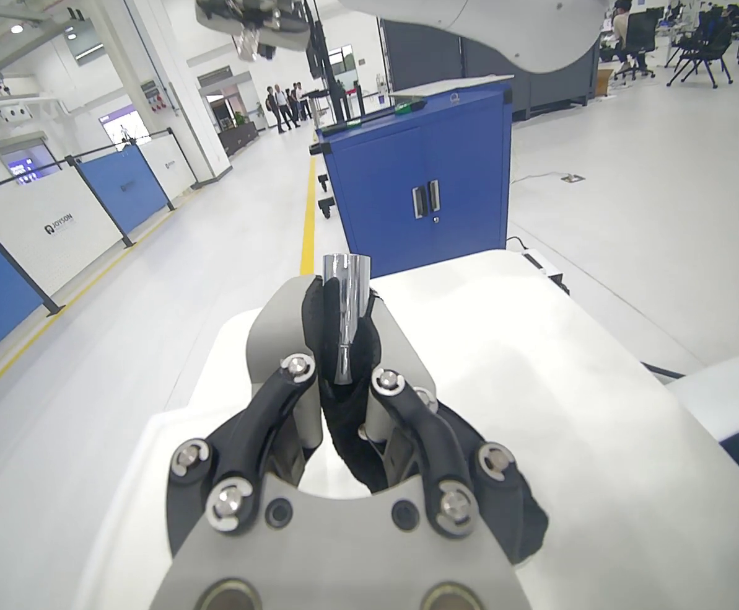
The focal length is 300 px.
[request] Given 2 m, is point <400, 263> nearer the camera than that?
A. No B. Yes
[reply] B. Yes
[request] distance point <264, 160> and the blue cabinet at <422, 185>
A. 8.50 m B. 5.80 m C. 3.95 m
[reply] B. 5.80 m
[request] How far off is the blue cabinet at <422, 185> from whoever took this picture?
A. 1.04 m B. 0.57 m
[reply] A. 1.04 m
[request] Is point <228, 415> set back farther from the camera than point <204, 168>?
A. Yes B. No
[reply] B. No
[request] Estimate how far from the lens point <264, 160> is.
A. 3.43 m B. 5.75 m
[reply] B. 5.75 m
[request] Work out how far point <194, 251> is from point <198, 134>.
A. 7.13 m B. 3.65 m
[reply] B. 3.65 m
